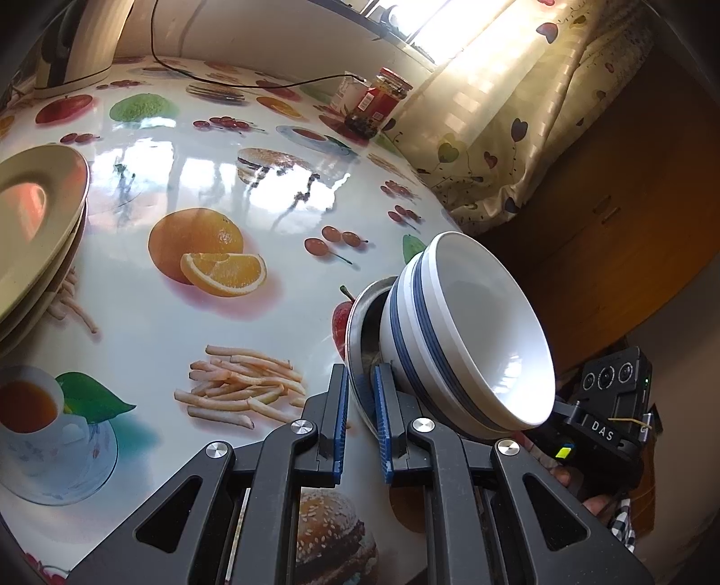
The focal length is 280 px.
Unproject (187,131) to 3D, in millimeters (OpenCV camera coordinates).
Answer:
(-168, -168, 196)

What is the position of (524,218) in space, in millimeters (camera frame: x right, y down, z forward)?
(644, -320, 892)

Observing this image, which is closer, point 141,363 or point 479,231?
point 141,363

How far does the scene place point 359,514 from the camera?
0.12 meters

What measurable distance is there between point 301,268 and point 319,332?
0.05 m

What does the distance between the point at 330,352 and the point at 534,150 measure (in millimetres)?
640

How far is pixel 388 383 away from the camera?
0.341 ft

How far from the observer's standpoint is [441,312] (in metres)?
0.10

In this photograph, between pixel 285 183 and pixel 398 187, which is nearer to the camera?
pixel 285 183

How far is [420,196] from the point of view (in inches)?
15.97

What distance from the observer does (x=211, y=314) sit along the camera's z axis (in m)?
0.14

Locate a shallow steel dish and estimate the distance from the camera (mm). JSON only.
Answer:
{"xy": [360, 324], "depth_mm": 134}

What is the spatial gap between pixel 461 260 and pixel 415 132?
0.56 meters

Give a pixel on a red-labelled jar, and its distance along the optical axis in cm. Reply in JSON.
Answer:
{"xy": [383, 99], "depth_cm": 37.5}

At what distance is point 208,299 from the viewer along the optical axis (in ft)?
0.45

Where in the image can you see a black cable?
(256, 86)

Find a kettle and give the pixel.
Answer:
[77,45]

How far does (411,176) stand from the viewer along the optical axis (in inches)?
17.41

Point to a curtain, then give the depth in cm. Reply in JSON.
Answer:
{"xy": [518, 113], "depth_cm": 47.9}

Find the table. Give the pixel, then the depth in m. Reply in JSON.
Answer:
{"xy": [279, 189], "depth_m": 0.224}

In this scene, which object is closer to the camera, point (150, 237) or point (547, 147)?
point (150, 237)

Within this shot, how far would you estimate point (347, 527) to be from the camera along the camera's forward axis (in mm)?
109

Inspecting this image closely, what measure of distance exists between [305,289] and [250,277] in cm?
3.8
